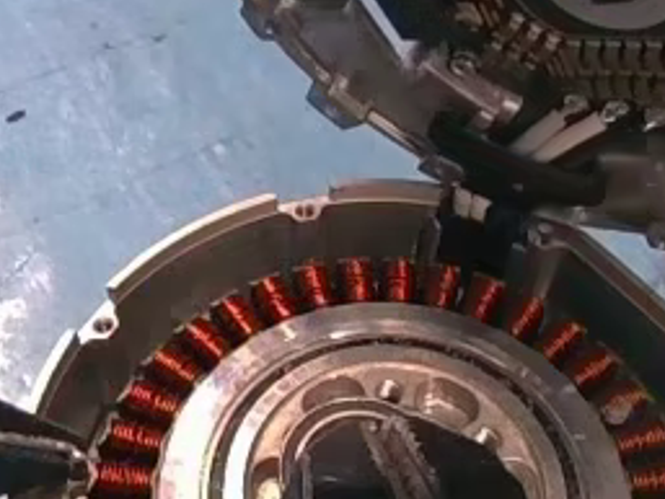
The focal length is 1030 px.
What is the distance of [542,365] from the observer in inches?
5.66

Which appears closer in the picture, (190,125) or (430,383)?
(430,383)

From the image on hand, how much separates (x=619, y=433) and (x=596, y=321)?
0.02 meters

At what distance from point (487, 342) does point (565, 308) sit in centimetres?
1.5

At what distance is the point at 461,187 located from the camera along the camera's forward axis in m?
0.15

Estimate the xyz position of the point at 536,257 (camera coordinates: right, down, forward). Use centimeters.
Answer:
(2.9, 0.2, 15.1)

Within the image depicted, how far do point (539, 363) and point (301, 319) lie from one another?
34mm

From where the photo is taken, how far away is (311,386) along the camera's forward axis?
0.450 feet

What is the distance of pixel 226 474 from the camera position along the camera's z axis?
13.1cm

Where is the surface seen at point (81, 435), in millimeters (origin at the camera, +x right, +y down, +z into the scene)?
(-34, 25, 135)

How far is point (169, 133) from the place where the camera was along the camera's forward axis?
207mm

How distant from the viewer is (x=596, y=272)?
149mm

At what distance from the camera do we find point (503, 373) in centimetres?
14.3

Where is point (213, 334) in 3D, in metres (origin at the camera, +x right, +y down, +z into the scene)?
(-0.017, 0.012, 0.143)

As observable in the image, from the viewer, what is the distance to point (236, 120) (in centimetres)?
21.1

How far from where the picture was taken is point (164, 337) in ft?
0.47

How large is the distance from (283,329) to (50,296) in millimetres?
58

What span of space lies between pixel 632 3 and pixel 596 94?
16mm

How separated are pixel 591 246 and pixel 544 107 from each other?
0.087 feet
